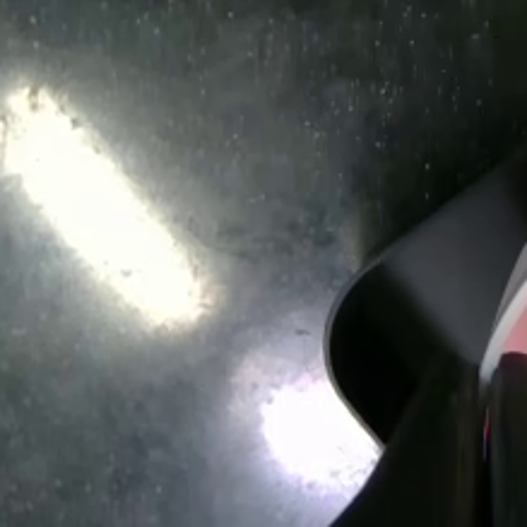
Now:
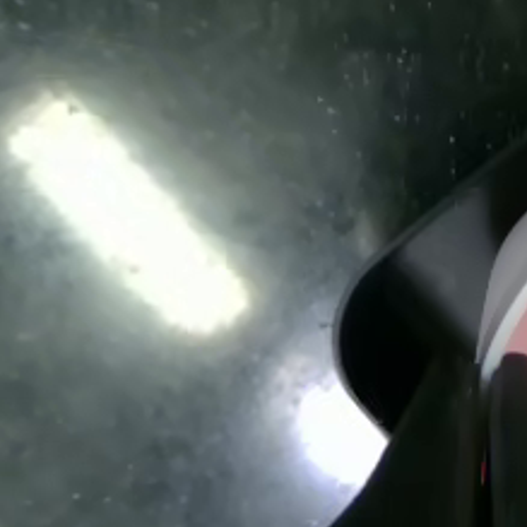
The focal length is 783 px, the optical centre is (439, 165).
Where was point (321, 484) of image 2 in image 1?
[288, 481]
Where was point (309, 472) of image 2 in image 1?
[277, 469]
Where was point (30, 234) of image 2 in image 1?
[28, 236]
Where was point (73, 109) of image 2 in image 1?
[76, 123]
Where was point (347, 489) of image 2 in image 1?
[313, 486]
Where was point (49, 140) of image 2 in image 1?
[52, 150]
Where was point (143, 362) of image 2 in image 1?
[128, 360]
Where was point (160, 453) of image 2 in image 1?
[139, 446]
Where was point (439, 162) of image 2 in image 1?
[413, 186]
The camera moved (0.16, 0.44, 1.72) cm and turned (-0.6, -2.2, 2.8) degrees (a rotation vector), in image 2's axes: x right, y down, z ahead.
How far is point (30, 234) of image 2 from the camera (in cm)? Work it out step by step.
Match in image 1: (28, 236)
Lens distortion: small
Corrected for the turn = (28, 236) rotated by (0.6, 2.2, -2.8) degrees = (70, 245)
Disparity in x = 70 - 30 = 40 px
Pixels from centre = 70 - 439 = -369 px
Depth = (focal length * move right - pixels from centre * move ahead) / disparity = (783 * 0.16 - (-369) * 1.72) / 40 = (125.28 - (-634.68)) / 40 = 759.96 / 40 = 19.0 cm
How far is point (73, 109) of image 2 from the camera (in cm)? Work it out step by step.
Match in image 1: (76, 123)
Lens distortion: small
Corrected for the turn = (76, 123) rotated by (0.6, 2.2, -2.8) degrees = (110, 132)
Disparity in x = 110 - 73 = 37 px
Pixels from centre = 110 - 439 = -329 px
Depth = (focal length * move right - pixels from centre * move ahead) / disparity = (783 * 0.16 - (-329) * 1.72) / 37 = (125.28 - (-565.88)) / 37 = 691.16 / 37 = 18.7 cm
